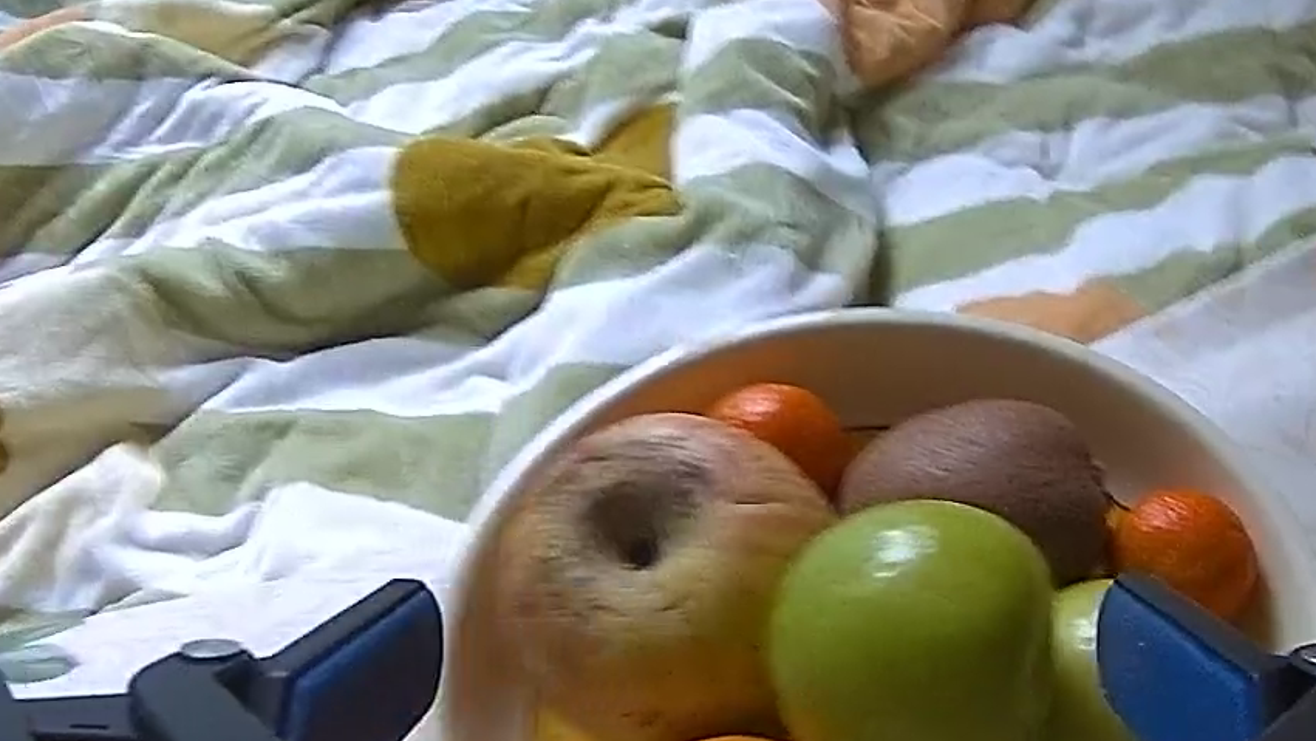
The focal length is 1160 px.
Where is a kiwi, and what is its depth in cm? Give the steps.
Position in the image: (984, 466)
Opposite edges: (875, 438), (1106, 512)
Size in pixels = √((1106 - 875)² + (512 - 438)²) = 243 px
True size ≈ 5.5 cm
Distance = focal length × true size / size in pixels = 1160 × 5.5 / 243 = 26.3 cm
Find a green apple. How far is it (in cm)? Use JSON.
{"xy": [906, 652], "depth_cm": 17.5}
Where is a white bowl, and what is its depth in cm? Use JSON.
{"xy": [1180, 443], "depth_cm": 26.5}
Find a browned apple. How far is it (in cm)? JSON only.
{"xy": [659, 566], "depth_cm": 21.1}
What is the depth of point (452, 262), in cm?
62.8
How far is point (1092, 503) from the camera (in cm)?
24.4
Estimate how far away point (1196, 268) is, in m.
0.55
